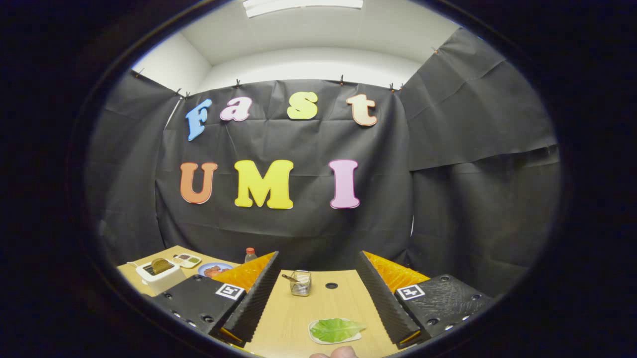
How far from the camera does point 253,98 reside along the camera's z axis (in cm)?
91.0

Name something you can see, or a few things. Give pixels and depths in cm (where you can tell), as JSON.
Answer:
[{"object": "small white tray", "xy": [187, 259]}, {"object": "small wire basket", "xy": [301, 283]}, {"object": "blue plate", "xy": [213, 270], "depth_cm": 54.5}, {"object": "white toaster", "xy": [161, 277]}, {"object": "leafy greens", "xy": [336, 329]}, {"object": "light wood bench", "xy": [298, 318]}]

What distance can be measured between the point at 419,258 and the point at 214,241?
1278mm

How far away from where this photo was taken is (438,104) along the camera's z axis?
1.892ft

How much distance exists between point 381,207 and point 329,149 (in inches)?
19.47

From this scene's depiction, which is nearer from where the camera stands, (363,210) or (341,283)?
(341,283)

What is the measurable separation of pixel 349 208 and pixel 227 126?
3.298 feet

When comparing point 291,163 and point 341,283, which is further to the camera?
point 291,163

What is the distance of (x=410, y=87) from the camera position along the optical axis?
775 mm

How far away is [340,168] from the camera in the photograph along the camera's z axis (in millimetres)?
900

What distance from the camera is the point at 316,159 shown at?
3.003 ft

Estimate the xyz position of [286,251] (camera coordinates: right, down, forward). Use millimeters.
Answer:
(-214, 467, 848)

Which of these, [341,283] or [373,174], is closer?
[341,283]

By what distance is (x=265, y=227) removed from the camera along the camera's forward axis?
85.9 centimetres

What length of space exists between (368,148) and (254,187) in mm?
721

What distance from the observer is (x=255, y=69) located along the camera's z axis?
3.007 ft

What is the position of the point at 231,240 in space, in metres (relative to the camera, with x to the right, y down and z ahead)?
(-0.575, 0.419, 0.824)

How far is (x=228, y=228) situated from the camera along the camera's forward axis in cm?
83.3
